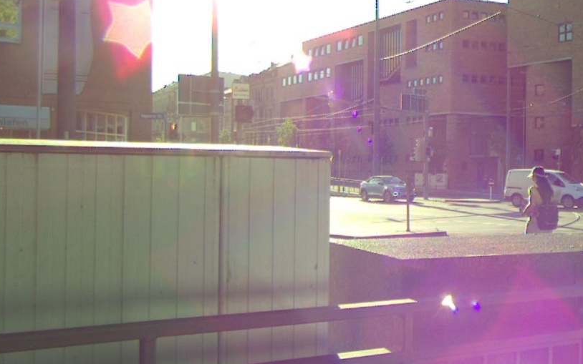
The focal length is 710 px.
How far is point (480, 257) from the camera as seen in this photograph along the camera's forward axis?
483 inches

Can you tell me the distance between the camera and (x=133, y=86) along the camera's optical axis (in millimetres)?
28337

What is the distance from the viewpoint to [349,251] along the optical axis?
1319cm

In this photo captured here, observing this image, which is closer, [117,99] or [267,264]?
[267,264]

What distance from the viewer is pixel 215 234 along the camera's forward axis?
17.5m

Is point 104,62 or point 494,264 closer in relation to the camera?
point 494,264

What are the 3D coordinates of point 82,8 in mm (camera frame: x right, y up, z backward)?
(-6513, 5294, -23204)

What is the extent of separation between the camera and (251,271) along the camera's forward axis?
1072cm

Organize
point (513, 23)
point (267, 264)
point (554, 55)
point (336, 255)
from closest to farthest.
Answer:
point (267, 264)
point (336, 255)
point (554, 55)
point (513, 23)

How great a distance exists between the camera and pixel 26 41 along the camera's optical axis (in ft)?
88.5

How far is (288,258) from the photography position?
41.4 ft

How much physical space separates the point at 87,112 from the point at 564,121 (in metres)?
55.0

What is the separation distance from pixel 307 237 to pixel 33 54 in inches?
462

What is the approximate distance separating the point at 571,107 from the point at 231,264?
63310 mm

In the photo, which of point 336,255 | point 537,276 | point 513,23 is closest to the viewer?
point 537,276

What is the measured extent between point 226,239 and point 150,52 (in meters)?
15.1

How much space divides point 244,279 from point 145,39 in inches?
794

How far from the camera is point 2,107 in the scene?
87.0 feet

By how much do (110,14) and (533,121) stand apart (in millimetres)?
54502

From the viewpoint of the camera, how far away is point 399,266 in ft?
37.6

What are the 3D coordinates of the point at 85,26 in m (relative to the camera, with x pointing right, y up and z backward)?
(-7.62, 5.63, -27.66)

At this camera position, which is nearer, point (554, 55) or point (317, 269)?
point (317, 269)

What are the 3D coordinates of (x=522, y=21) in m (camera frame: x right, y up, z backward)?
(24.71, 16.55, -72.60)
